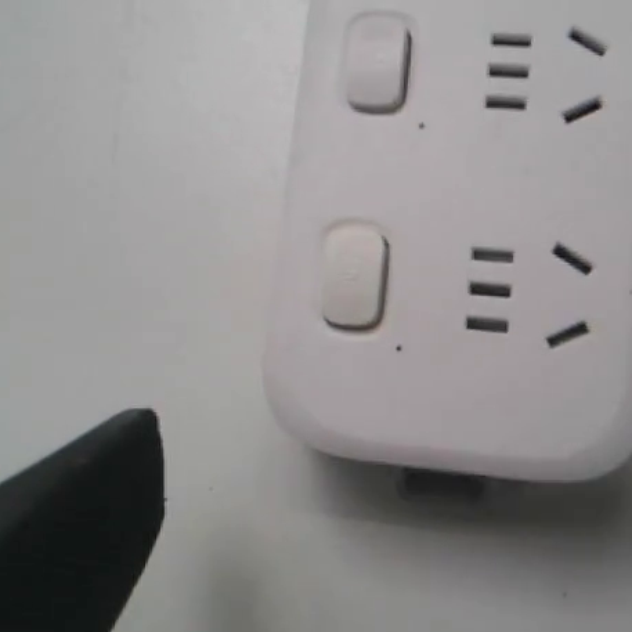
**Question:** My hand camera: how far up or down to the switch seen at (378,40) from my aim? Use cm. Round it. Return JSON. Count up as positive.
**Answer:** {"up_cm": 7}

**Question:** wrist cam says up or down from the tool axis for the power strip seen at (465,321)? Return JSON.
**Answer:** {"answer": "up"}

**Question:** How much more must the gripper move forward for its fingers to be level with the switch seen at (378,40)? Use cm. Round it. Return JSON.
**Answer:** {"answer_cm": 4}

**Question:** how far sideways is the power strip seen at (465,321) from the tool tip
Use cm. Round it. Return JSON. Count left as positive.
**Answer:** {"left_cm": -1}

